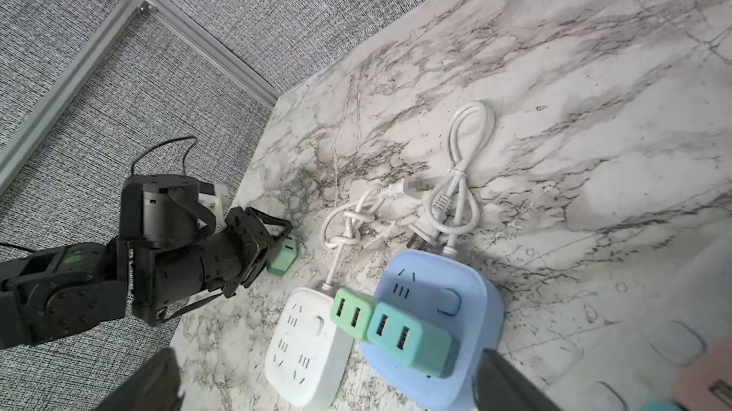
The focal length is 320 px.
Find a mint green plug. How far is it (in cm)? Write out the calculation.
Location: (415, 341)
Edges: (370, 322), (452, 359)
Apparent size = sqrt((452 - 370)**2 + (359 - 322)**2) = 90 px
Real size ~ 5.7 cm
Distance from the camera = focal length * real size / apparent size = 320 * 5.7 / 90 = 20.3 cm
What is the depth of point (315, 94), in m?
0.739
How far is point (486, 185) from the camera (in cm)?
29.9
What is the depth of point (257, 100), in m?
0.942
